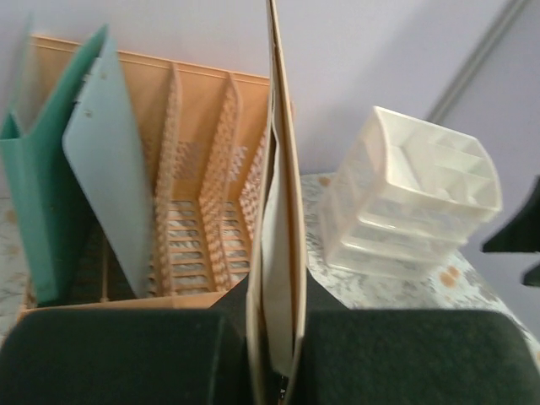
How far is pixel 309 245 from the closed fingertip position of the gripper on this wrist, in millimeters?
580

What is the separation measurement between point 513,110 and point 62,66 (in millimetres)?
872

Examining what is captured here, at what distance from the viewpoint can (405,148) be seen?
0.68 m

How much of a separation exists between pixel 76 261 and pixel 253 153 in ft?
1.06

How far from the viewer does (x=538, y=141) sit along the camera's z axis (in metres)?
0.76

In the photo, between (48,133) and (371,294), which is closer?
(48,133)

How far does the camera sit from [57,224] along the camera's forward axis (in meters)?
0.39

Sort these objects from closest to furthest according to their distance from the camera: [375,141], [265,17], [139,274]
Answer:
[139,274] → [265,17] → [375,141]

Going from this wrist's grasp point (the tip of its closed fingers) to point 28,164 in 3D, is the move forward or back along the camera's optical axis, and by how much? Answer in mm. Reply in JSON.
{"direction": "forward", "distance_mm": 146}

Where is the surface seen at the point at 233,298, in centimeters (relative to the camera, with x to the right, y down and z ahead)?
(-0.9, 2.4, 9.1)

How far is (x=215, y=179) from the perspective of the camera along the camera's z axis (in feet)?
2.05

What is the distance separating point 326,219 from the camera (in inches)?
29.58

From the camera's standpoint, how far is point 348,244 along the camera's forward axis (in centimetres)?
65.5

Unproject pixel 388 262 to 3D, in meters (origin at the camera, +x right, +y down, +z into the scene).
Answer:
(0.233, 0.118, 0.697)

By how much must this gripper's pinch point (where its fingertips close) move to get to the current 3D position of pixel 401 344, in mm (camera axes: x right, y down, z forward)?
(6, -8, -118)

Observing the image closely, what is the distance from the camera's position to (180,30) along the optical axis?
0.51 metres

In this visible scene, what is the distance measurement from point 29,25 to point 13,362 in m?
0.50

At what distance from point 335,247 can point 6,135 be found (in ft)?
1.72

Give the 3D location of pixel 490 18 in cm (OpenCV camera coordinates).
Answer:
(48.5, -40.3, 76.9)

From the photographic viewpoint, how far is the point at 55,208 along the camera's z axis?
37.3cm

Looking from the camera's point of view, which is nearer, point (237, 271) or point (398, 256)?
point (237, 271)

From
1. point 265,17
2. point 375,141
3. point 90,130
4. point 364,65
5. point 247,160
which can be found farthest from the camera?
point 364,65

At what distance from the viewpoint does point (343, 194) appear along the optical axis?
692mm

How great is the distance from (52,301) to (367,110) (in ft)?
2.27

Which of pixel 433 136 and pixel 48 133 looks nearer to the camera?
pixel 48 133

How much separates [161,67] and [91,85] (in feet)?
0.51

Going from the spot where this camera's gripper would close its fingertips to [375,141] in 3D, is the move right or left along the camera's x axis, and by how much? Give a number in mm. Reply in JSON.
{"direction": "right", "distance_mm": 177}
